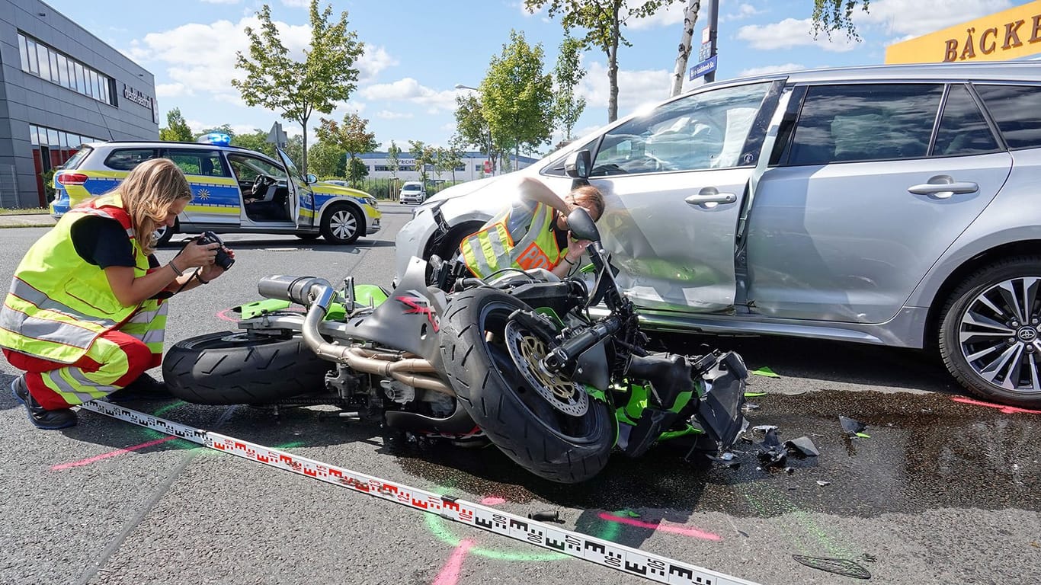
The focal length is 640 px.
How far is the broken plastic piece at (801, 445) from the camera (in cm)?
296.4
